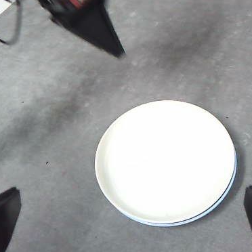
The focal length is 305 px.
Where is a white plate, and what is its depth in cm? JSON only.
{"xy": [166, 162], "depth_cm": 46.8}
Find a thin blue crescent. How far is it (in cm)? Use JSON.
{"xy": [205, 214], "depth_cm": 38.8}
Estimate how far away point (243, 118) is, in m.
0.492
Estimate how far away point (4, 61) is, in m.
0.750
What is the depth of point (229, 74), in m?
0.554
